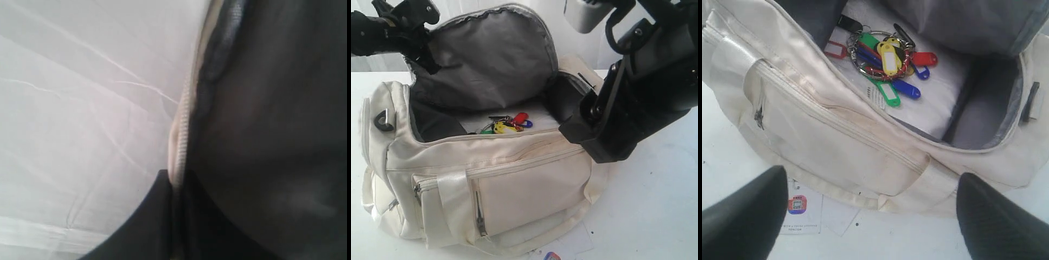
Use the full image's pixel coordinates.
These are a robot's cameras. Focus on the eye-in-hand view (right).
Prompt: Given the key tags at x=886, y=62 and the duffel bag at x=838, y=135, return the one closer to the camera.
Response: The duffel bag.

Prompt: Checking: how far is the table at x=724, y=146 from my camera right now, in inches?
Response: About 15.4in.

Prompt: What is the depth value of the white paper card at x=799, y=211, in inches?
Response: About 15.0in.

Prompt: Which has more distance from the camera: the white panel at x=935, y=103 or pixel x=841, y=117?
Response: The white panel at x=935, y=103.

